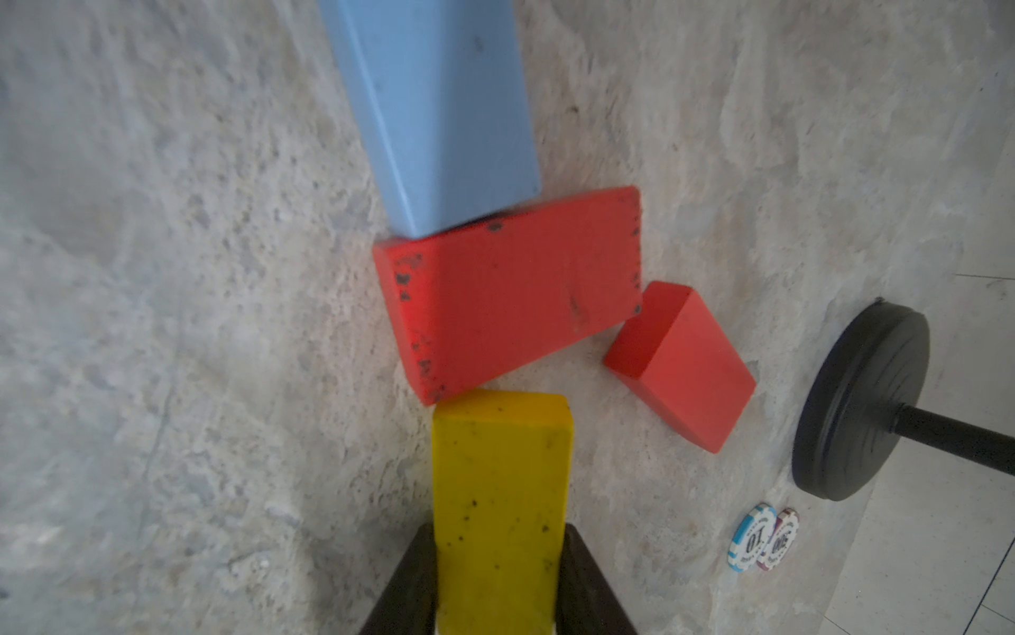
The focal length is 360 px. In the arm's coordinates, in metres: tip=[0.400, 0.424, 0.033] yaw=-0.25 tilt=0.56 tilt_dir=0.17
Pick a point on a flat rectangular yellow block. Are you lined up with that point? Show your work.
Flat rectangular yellow block: at (499, 483)
Spot straight below the gripper: (494, 538)
Offset right in the image ≈ -0.005 m
Offset up in the image ≈ 0.024 m
Image right, in the arm's axes = (cos(yaw), sin(yaw)) = (cos(-0.25), sin(-0.25)) = (0.969, -0.247)
Image up, in the arm's axes = (-sin(yaw), cos(yaw)) = (0.247, 0.969)
Move = offset right × image right + offset up × image up = -0.005 × (0.969, -0.247) + 0.024 × (0.247, 0.969) = (0.001, 0.024) m
Goal = tip + move = (0.400, 0.424) + (0.001, 0.024) = (0.401, 0.448) m
Distance to move = √(0.001² + 0.024²) = 0.024 m
Lined up (within 0.02 m)? 0.024 ≥ 0.02, so no
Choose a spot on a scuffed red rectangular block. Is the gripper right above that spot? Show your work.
Scuffed red rectangular block: at (510, 296)
Spot straight below the gripper: (494, 538)
Offset right in the image ≈ -0.002 m
Offset up in the image ≈ 0.061 m
Image right, in the arm's axes = (cos(yaw), sin(yaw)) = (cos(-0.25), sin(-0.25)) = (0.969, -0.247)
Image up, in the arm's axes = (-sin(yaw), cos(yaw)) = (0.247, 0.969)
Move = offset right × image right + offset up × image up = -0.002 × (0.969, -0.247) + 0.061 × (0.247, 0.969) = (0.013, 0.060) m
Goal = tip + move = (0.400, 0.424) + (0.013, 0.060) = (0.413, 0.484) m
Distance to move = √(0.013² + 0.060²) = 0.061 m
Lined up (within 0.02 m)? 0.061 ≥ 0.02, so no
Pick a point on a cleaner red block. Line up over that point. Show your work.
Cleaner red block: at (680, 362)
Spot straight below the gripper: (494, 538)
Offset right in the image ≈ 0.057 m
Offset up in the image ≈ 0.039 m
Image right, in the arm's axes = (cos(yaw), sin(yaw)) = (cos(-0.25), sin(-0.25)) = (0.969, -0.247)
Image up, in the arm's axes = (-sin(yaw), cos(yaw)) = (0.247, 0.969)
Move = offset right × image right + offset up × image up = 0.057 × (0.969, -0.247) + 0.039 × (0.247, 0.969) = (0.065, 0.024) m
Goal = tip + move = (0.400, 0.424) + (0.065, 0.024) = (0.465, 0.448) m
Distance to move = √(0.065² + 0.024²) = 0.069 m
Lined up before the move (within 0.02 m)? 0.069 ≥ 0.02, so no
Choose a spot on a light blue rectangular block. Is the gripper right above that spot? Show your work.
Light blue rectangular block: at (439, 110)
Spot straight below the gripper: (494, 538)
Offset right in the image ≈ -0.016 m
Offset up in the image ≈ 0.091 m
Image right, in the arm's axes = (cos(yaw), sin(yaw)) = (cos(-0.25), sin(-0.25)) = (0.969, -0.247)
Image up, in the arm's axes = (-sin(yaw), cos(yaw)) = (0.247, 0.969)
Move = offset right × image right + offset up × image up = -0.016 × (0.969, -0.247) + 0.091 × (0.247, 0.969) = (0.007, 0.092) m
Goal = tip + move = (0.400, 0.424) + (0.007, 0.092) = (0.407, 0.516) m
Distance to move = √(0.007² + 0.092²) = 0.092 m
Lined up (within 0.02 m)? 0.092 ≥ 0.02, so no
